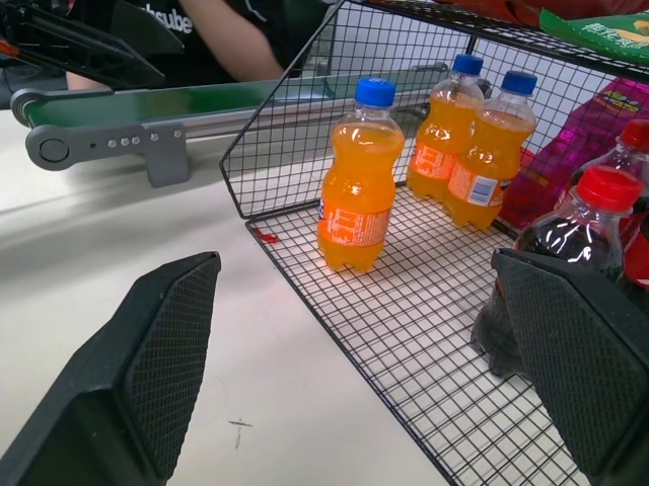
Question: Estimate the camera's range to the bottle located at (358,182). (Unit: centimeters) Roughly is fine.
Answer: 31 centimeters

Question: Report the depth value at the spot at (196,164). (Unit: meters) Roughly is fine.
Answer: 0.49 meters

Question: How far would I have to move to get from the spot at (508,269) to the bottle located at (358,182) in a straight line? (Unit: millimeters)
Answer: 225 millimeters

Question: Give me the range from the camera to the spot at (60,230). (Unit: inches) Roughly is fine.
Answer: 15 inches

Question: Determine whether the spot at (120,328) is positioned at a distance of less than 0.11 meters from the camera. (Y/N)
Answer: Y

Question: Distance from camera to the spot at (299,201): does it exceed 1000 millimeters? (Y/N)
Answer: N

